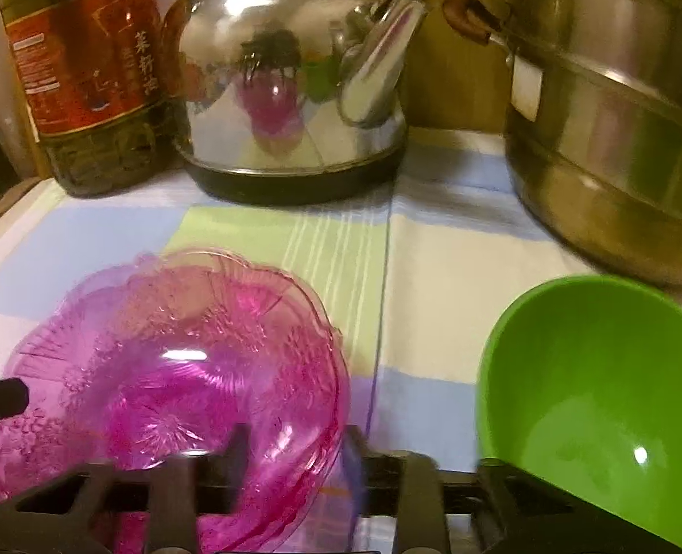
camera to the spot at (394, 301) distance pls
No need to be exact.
About 0.28 metres.
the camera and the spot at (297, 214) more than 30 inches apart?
No.
